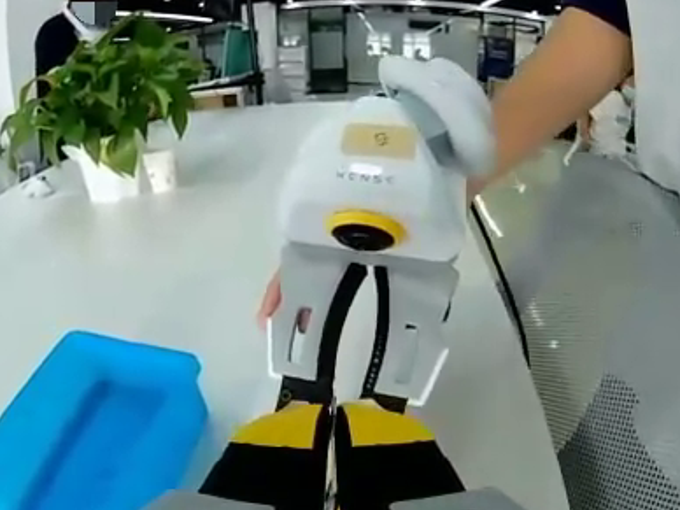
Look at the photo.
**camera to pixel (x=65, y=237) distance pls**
The distance between the camera and pixel (x=65, y=237) comes out to 473 mm.

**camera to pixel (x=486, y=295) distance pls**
The distance between the camera and pixel (x=486, y=295) comes out to 347 mm.

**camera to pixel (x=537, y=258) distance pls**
The distance between the camera and pixel (x=537, y=258) comes out to 339 mm.

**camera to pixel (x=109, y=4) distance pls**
The distance between the camera and pixel (x=109, y=4) comes out to 1048 mm.

